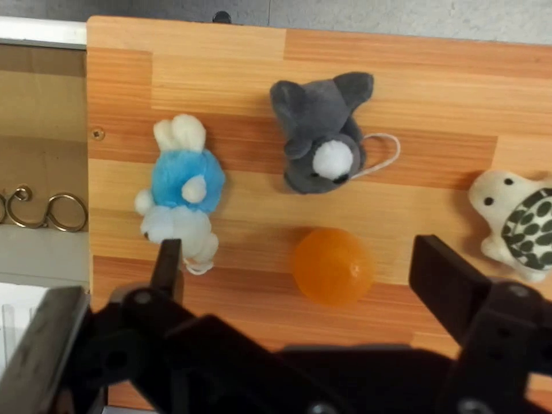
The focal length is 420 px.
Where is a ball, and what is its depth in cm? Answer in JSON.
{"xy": [332, 267], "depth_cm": 23.8}
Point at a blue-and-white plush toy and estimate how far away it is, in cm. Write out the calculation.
Location: (188, 177)
Endpoints: (144, 189), (220, 198)
Span in pixels = √((220 − 144)² + (198 − 189)²) = 77 px
True span ≈ 4.2 cm
Distance = focal length × true span / span in pixels = 420 × 4.2 / 77 = 22.9 cm
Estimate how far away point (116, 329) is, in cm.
11.0
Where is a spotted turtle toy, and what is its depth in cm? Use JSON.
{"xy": [549, 221], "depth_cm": 21.0}
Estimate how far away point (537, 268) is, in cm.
22.2
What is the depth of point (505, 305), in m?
0.109
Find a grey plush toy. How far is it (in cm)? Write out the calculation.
Location: (320, 132)
Endpoints: (327, 79), (345, 183)
Span in pixels = √((345 − 327)² + (183 − 79)²) = 106 px
True span ≈ 5.2 cm
Distance = focal length × true span / span in pixels = 420 × 5.2 / 106 = 20.6 cm
